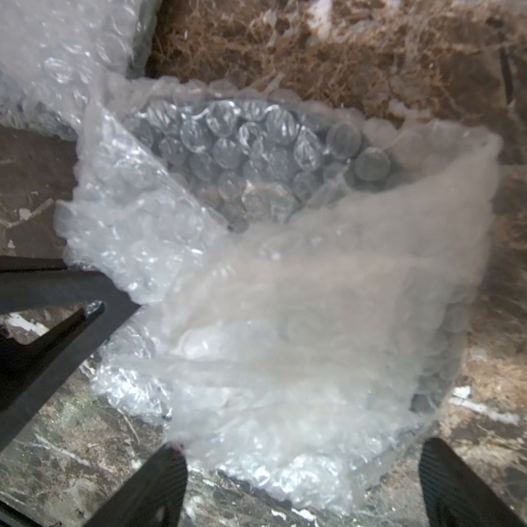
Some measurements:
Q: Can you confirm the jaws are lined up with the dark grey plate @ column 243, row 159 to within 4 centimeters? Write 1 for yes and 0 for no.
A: 0
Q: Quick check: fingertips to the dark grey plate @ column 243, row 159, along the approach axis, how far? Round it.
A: About 4 centimeters.
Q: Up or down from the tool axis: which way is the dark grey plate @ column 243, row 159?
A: Up.
